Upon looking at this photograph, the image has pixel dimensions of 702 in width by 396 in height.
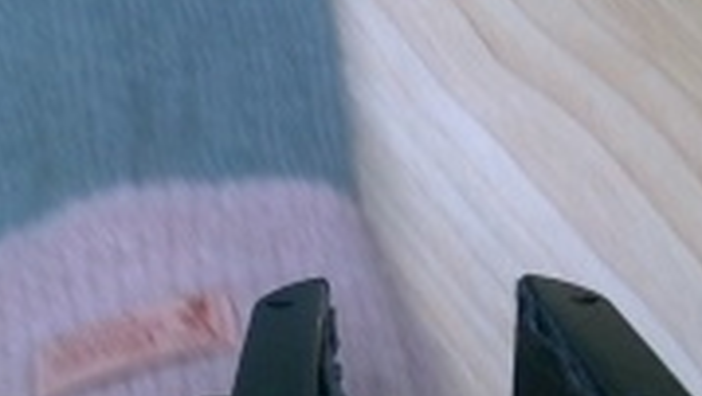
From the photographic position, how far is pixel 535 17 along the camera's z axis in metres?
0.211

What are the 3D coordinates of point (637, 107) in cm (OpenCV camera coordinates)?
(6.6, -2.0, 20.0)

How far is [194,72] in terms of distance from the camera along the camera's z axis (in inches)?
7.39

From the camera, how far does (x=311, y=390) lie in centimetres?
7.5

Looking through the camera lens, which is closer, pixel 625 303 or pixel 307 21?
pixel 625 303

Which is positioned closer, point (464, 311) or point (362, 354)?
point (362, 354)

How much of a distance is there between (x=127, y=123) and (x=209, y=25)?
35 mm

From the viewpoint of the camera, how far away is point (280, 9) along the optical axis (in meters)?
0.199

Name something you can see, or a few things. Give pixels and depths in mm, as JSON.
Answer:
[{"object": "glove", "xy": [92, 154], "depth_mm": 168}]

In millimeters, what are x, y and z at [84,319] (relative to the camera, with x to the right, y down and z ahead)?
(-42, 19, 134)

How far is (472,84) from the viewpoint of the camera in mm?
200

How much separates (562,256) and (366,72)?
0.202 ft

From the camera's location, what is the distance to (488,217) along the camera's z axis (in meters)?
0.184

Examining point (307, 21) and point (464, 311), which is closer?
point (464, 311)

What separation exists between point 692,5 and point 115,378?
0.546ft

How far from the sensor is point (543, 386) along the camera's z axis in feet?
0.294

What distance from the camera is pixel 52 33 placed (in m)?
0.190

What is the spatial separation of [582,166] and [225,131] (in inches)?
3.11
